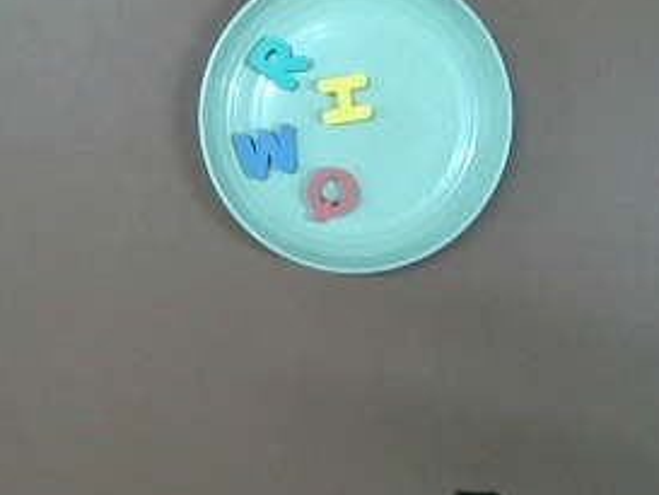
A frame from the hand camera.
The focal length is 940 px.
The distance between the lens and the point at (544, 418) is 0.66 m.
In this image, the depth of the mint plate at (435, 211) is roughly 0.62 m.
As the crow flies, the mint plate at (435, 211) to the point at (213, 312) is 0.16 m.
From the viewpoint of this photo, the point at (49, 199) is 0.61 m away.
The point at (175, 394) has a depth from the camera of 0.64 m.
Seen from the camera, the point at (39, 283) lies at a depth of 0.62 m.
